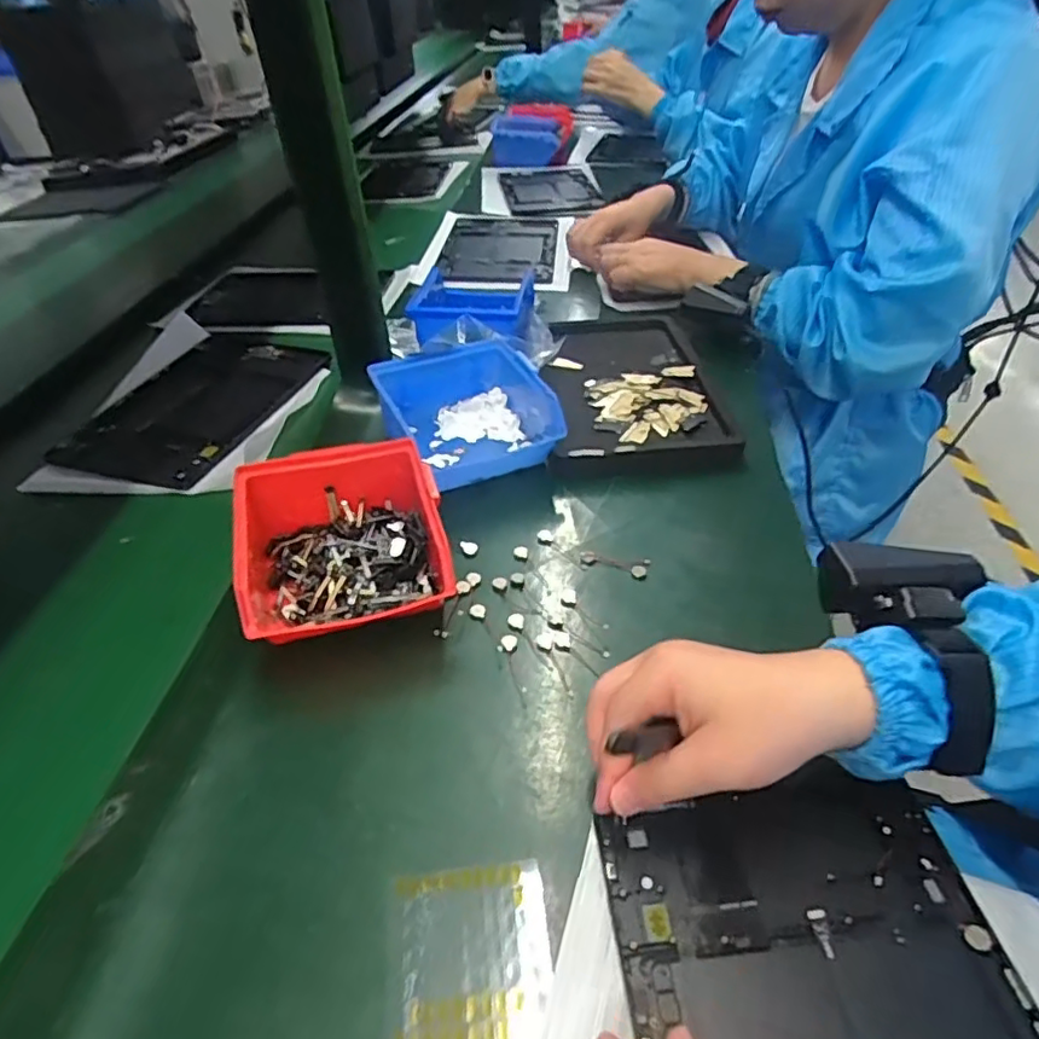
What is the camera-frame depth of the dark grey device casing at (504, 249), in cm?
94.7
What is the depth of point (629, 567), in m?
0.48
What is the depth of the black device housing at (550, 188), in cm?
115.3
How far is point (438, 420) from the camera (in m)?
0.54
